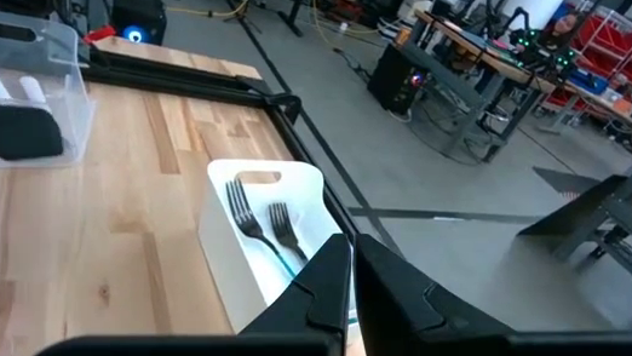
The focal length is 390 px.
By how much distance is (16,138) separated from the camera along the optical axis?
0.243 metres

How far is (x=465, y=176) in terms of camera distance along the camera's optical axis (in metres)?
3.127

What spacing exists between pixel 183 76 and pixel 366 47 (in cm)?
468.4

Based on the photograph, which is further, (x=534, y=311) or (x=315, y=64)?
(x=315, y=64)

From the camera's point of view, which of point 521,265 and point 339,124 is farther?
point 339,124

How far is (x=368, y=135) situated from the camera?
3.053m

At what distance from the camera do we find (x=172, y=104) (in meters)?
0.611

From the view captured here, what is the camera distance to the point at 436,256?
210.9cm

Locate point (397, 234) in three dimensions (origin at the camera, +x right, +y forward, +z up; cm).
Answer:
(44.7, 213.9, -30.7)

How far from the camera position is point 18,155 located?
0.244 meters

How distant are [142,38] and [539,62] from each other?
2896mm

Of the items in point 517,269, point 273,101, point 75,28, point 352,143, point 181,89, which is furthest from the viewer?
point 352,143

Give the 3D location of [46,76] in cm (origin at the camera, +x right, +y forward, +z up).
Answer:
(-36.3, 53.3, 13.6)

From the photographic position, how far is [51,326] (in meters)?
0.290

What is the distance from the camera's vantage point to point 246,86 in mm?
726

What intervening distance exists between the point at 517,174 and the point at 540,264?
4.463ft

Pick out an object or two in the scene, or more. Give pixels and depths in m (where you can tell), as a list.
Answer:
- clear bin (9, 69)
- white bin (264, 231): 0.441 m

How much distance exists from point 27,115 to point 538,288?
257.4cm
